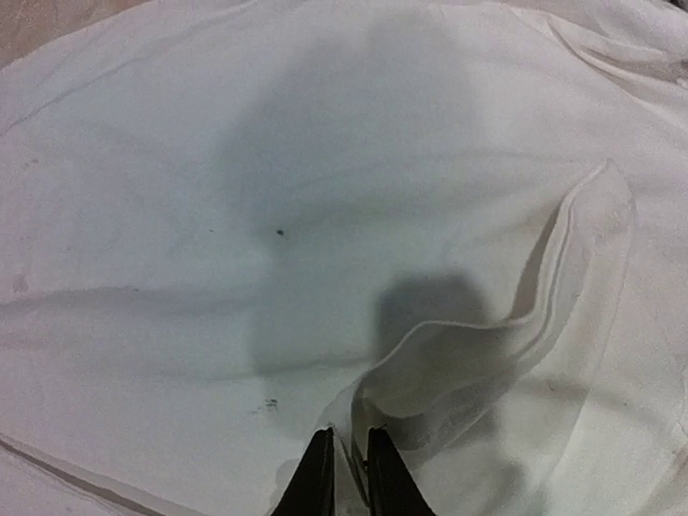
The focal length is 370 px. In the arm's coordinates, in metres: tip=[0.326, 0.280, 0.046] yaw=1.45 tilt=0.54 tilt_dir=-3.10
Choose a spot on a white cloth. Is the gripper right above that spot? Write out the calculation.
White cloth: pixel (254, 188)
Spot straight below the gripper: (357, 416)
Gap right in the image: about -0.038 m
Gap up in the image: about 0.084 m
Image right, in the arm's axes = (cos(yaw), sin(yaw)) = (cos(1.45), sin(1.45)) = (0.121, 0.993)
Image up, in the arm's axes = (-sin(yaw), cos(yaw)) = (-0.993, 0.121)
Move = gap right * image right + gap up * image up = -0.038 * (0.121, 0.993) + 0.084 * (-0.993, 0.121) = (-0.088, -0.028) m
New position = tip + move = (0.326, 0.280) + (-0.088, -0.028) = (0.238, 0.252) m
Length of the move = sqrt((-0.088)^2 + (-0.028)^2) = 0.092 m
Lined up (within 0.02 m)? 0.092 >= 0.02, so no
